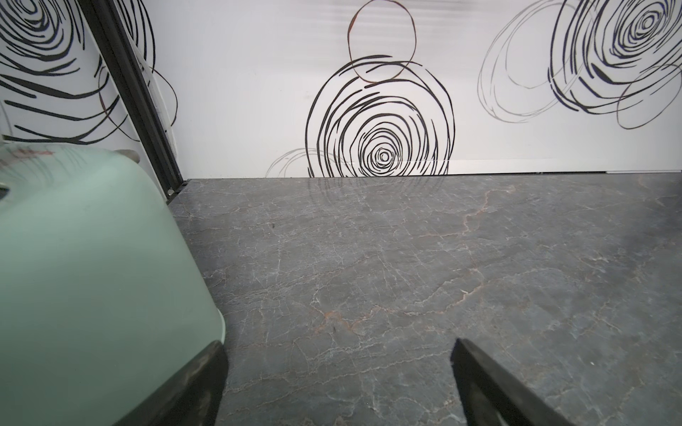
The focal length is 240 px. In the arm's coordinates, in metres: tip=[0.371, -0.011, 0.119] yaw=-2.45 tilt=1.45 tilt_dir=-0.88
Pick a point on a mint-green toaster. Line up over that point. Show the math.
Mint-green toaster: at (110, 315)
Spot straight below the gripper: below the picture
Gap right in the picture ≈ -0.110 m
Gap up in the picture ≈ 0.020 m
Picture right, in the arm's axes = (cos(yaw), sin(yaw)) = (cos(-2.45), sin(-2.45)) = (-0.770, -0.638)
Picture up, in the arm's axes = (-sin(yaw), cos(yaw)) = (0.638, -0.770)
Move = gap right × picture right + gap up × picture up = -0.110 × (-0.770, -0.638) + 0.020 × (0.638, -0.770) = (0.097, 0.055) m
Goal = tip + move = (0.371, -0.011) + (0.097, 0.055) = (0.468, 0.044) m
Distance to move = √(0.097² + 0.055²) = 0.112 m
Lined up before the move (within 0.02 m)? 0.112 ≥ 0.02, so no
